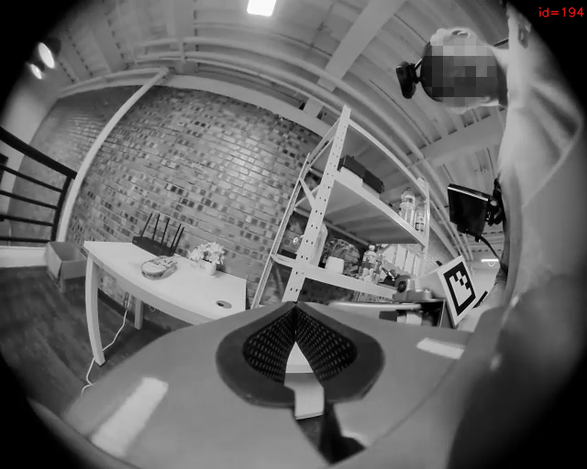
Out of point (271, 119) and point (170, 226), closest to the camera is point (170, 226).
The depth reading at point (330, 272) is 521mm.
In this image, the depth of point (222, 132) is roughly 1032mm.
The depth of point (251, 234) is 1054mm.
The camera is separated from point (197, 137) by 956mm.
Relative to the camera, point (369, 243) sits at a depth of 1359mm.
